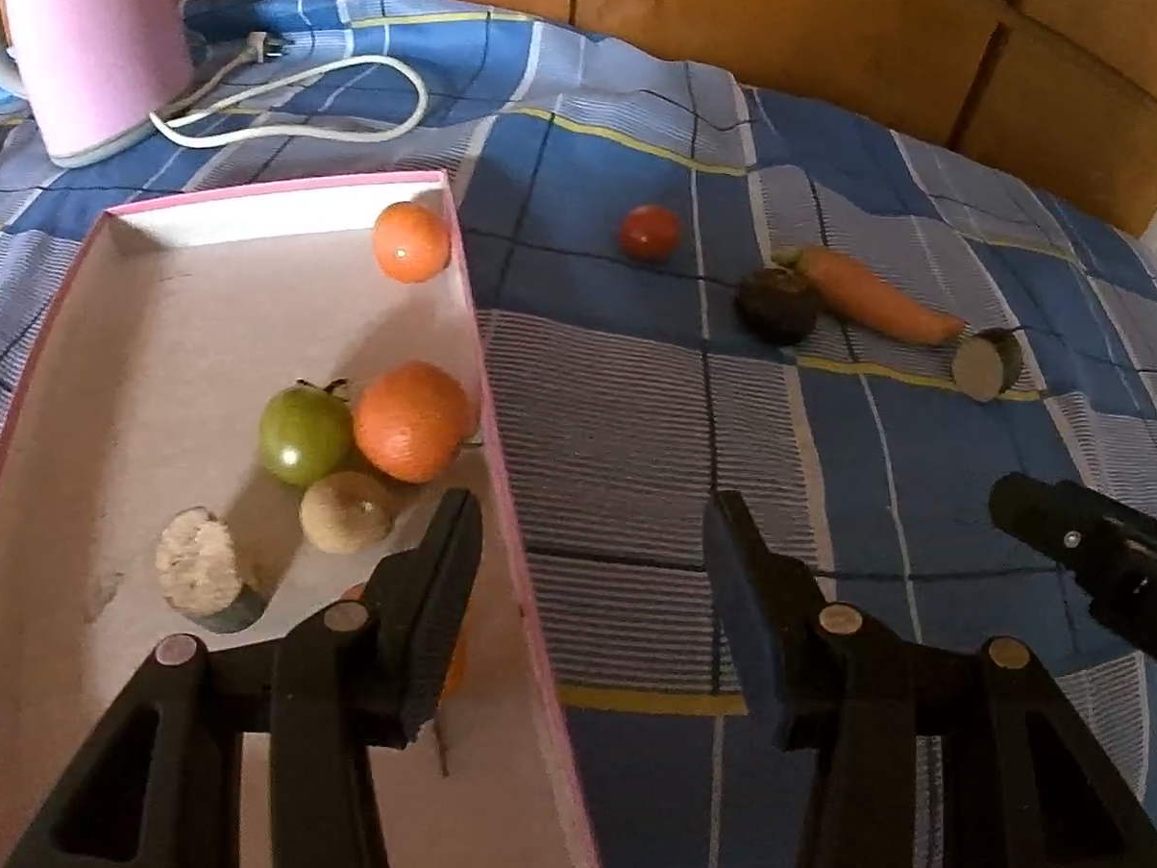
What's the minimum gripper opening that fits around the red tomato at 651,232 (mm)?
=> The red tomato at 651,232: about 30 millimetres.
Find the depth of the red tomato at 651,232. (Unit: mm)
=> Close to 285 millimetres.
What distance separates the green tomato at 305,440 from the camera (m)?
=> I'd say 0.163 metres.
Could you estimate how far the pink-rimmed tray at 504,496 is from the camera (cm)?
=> Maybe 16.1 centimetres.
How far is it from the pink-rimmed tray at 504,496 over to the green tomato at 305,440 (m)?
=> 0.064 metres or so.
